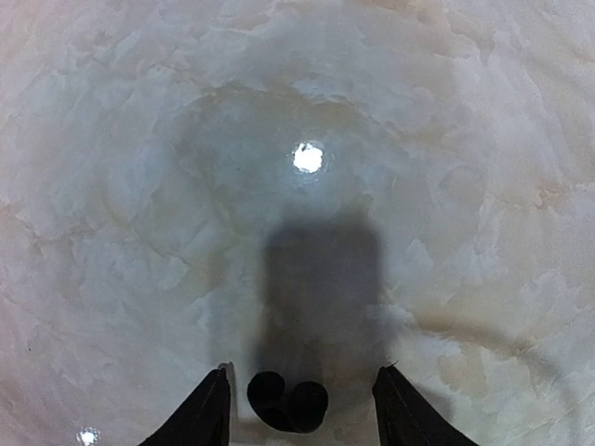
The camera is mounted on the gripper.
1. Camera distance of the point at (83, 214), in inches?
Close to 3.9 in.
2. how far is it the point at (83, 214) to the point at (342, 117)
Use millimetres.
Looks like 99 mm.
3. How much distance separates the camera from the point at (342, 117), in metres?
I'd estimate 0.095 m.
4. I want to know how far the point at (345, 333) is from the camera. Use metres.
Around 0.096 m.
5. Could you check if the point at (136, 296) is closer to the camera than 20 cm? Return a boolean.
true
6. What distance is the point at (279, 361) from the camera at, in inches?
3.8 in from the camera.
